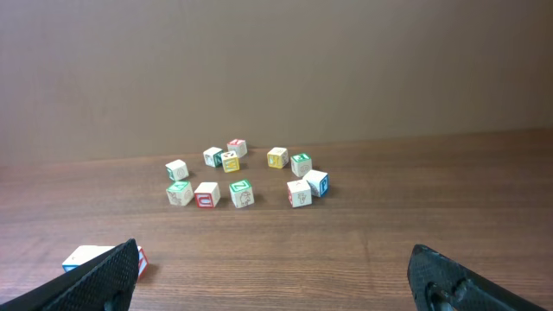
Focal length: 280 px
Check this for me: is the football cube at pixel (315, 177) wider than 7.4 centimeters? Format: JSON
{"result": false}
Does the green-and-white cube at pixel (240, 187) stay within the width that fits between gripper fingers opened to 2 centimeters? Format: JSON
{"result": false}
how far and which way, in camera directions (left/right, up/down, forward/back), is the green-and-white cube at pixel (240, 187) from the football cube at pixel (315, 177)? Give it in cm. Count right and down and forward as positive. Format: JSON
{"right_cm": -11.8, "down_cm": 1.5, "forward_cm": 0.0}
